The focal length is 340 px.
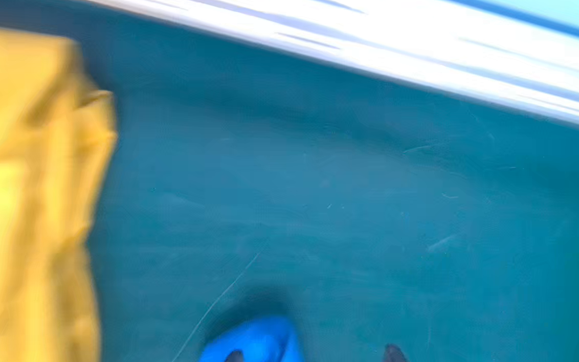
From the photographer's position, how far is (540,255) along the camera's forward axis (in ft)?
0.766

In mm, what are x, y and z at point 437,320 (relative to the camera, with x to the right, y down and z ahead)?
(95, 83, 224)

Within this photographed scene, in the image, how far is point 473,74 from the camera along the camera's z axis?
0.192 m

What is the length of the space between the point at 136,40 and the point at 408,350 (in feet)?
0.844

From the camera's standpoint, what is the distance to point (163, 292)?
0.706 feet

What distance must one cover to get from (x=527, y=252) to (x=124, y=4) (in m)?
0.299

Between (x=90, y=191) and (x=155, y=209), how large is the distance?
0.117ft

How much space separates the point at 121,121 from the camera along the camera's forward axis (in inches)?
8.84

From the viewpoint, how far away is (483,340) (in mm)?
224

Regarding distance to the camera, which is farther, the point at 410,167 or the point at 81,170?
the point at 410,167

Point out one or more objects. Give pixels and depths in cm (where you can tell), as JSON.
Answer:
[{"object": "royal blue t-shirt", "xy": [270, 338], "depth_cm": 21.5}, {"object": "metal rail", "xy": [359, 40]}]

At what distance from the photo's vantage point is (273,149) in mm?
229

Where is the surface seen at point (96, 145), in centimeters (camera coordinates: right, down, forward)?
(-11.3, -2.1, 21.0)

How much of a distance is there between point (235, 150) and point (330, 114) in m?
0.068

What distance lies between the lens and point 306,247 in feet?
0.733

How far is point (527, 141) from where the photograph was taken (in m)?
0.243

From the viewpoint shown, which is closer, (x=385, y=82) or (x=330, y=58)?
(x=330, y=58)
